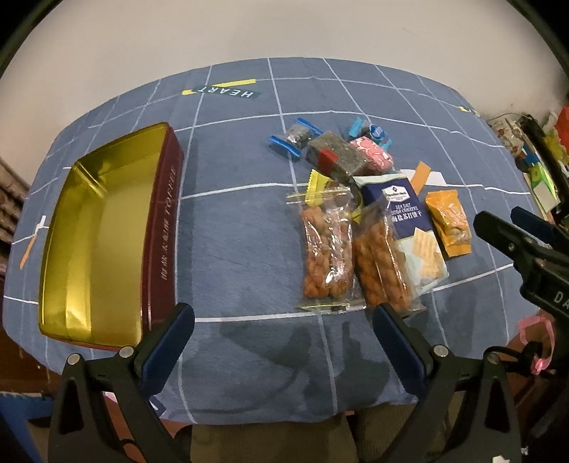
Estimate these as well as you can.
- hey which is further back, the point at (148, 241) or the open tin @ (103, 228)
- The open tin @ (103, 228).
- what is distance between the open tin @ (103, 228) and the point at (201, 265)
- Approximately 152 millimetres.
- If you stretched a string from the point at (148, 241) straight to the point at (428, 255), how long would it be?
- Approximately 231 millimetres.
